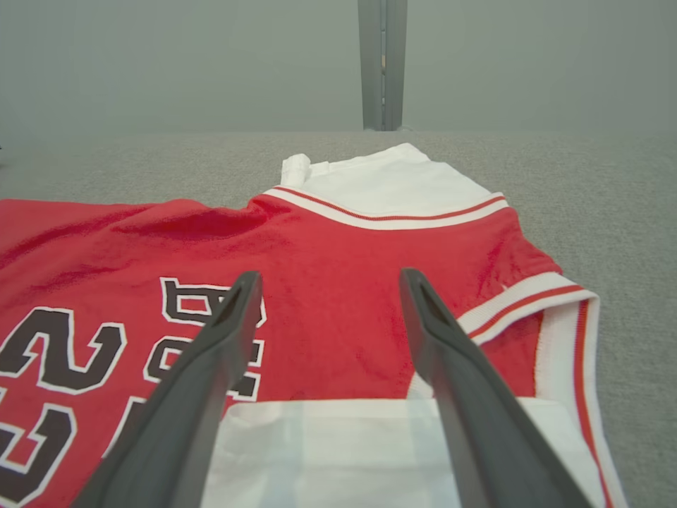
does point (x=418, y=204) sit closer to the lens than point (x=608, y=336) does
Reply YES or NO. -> NO.
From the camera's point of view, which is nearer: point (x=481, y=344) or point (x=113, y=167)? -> Point (x=481, y=344).
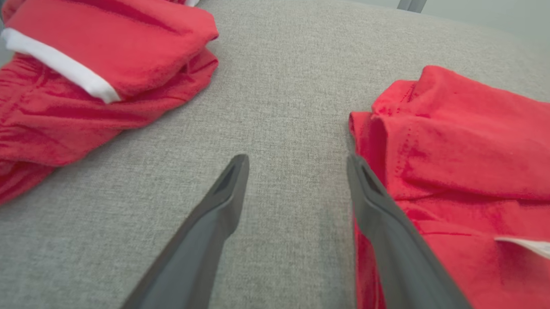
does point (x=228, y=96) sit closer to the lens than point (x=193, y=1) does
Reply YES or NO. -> YES.
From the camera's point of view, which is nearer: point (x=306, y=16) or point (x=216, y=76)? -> Point (x=216, y=76).
